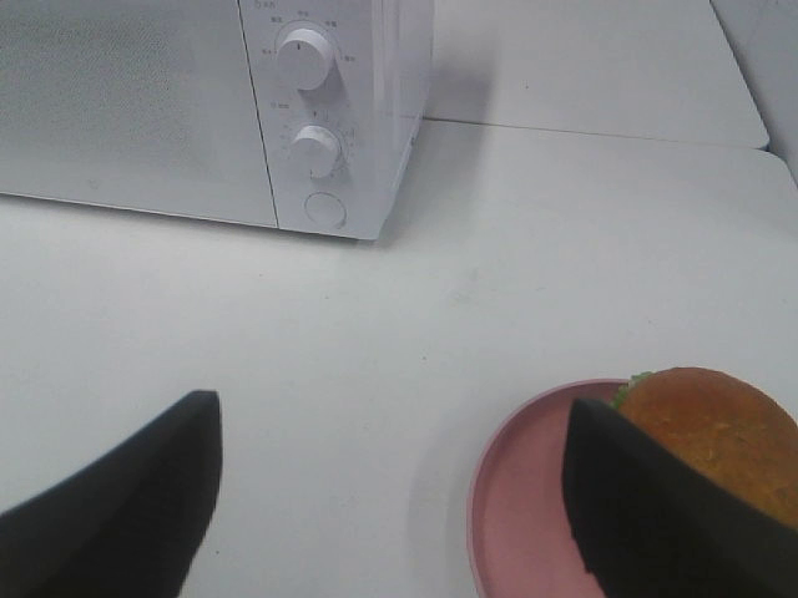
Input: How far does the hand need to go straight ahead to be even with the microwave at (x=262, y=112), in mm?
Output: Estimated 394 millimeters.
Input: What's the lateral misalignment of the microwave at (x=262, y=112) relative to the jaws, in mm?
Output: Roughly 97 millimeters left for the microwave at (x=262, y=112).
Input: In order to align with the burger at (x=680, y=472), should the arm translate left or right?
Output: From what I can see, right.
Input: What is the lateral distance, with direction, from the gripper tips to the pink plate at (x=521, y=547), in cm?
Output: Best guess: 7.4 centimeters right.
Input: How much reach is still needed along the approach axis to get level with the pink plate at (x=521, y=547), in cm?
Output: 17.9 centimeters forward.
